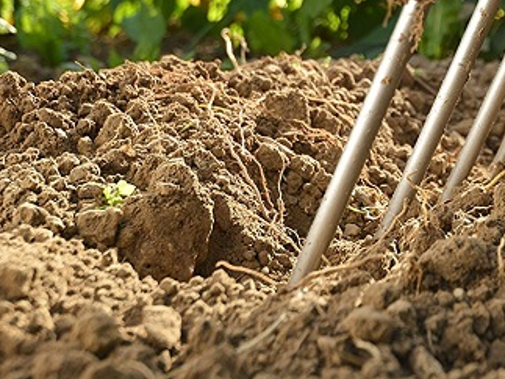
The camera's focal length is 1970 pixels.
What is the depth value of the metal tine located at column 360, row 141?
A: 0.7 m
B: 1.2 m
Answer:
B
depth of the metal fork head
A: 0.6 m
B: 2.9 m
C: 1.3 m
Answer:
C
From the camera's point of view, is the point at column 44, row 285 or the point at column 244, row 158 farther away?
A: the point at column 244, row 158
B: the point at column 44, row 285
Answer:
A
